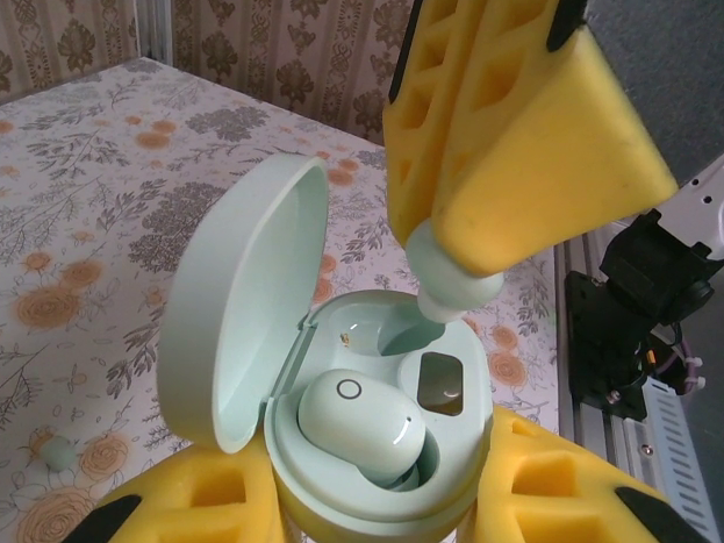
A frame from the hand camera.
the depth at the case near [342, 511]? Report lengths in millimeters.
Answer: 64
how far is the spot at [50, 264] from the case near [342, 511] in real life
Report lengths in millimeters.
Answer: 427
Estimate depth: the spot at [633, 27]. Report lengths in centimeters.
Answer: 6.4
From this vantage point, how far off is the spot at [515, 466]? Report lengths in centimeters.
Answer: 6.6
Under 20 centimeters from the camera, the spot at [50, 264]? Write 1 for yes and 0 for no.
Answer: 0
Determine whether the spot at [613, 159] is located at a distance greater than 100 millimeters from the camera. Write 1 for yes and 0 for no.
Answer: 0
